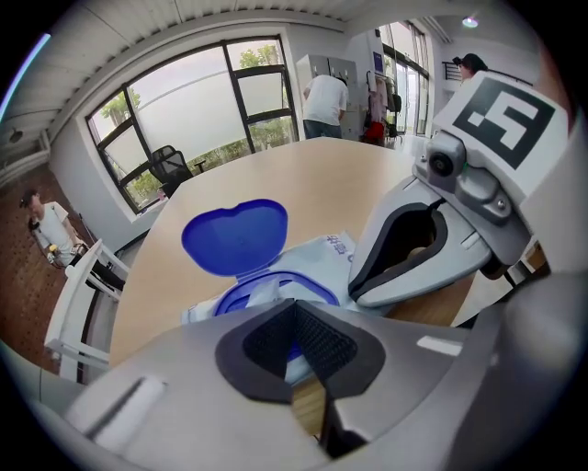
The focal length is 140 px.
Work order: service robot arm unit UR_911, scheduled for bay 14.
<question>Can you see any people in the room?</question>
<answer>Yes, there are people in the room around the table.</answer>
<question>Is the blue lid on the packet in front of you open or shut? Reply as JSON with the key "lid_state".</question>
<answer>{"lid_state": "open"}</answer>
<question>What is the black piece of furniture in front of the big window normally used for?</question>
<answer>It is normally used for sitting on, for example while working at a desk.</answer>
<question>Camera-to-point at 242,181 range? Answer in a sentence.</question>
<answer>Judging by eye, the point at 242,181 is 0.456 metres from the camera.</answer>
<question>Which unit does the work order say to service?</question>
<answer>UR_911</answer>
<question>Tell me the distance from the camera to the office chair seen at 172,166. Answer in a sentence.</question>
<answer>The camera sees the office chair seen at 172,166 at a depth of 1.549 metres.</answer>
